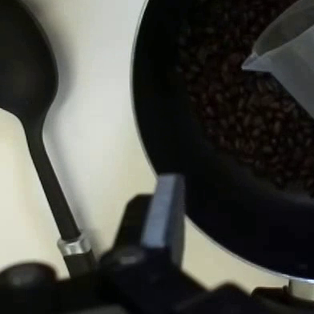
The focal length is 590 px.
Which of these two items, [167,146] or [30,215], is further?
[30,215]

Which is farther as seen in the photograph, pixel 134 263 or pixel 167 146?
pixel 167 146

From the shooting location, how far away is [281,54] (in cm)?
35.3

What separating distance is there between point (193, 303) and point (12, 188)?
16.63 inches

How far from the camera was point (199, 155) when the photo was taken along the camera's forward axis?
422 millimetres

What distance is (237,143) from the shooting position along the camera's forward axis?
433 millimetres

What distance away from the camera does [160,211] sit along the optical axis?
0.445ft

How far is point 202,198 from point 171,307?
0.965ft

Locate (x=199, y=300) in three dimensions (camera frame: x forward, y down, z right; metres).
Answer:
(0.096, 0.023, 0.007)

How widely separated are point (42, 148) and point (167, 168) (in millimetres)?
131

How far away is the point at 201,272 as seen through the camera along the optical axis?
1.612 feet

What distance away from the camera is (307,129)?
0.42 meters

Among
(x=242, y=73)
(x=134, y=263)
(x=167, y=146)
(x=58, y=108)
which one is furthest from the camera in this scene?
(x=58, y=108)

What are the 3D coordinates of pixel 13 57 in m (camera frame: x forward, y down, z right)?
(0.427, -0.071, -0.100)

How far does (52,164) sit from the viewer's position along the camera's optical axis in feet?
1.60

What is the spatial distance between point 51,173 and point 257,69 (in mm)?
178

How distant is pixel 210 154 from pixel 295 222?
80 millimetres

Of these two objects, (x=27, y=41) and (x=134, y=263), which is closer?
(x=134, y=263)

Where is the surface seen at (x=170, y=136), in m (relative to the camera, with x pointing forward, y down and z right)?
(0.391, -0.014, 0.009)

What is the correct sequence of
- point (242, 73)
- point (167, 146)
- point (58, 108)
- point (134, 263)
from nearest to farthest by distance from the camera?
1. point (134, 263)
2. point (167, 146)
3. point (242, 73)
4. point (58, 108)

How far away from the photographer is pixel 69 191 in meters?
0.49

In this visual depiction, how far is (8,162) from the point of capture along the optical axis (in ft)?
1.62
